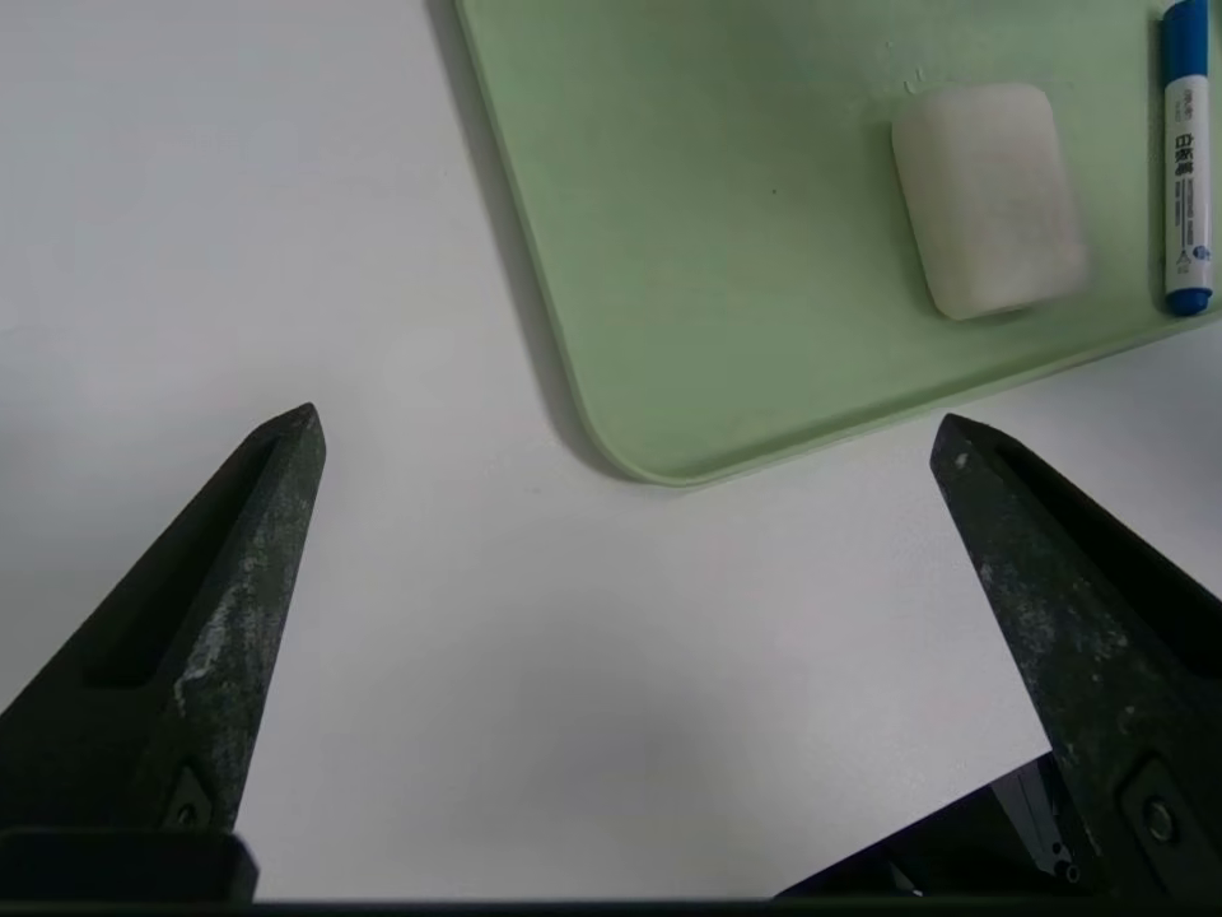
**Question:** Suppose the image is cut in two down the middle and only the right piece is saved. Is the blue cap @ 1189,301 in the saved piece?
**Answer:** Yes.

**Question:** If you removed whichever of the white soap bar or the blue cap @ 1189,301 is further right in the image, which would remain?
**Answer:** The white soap bar.

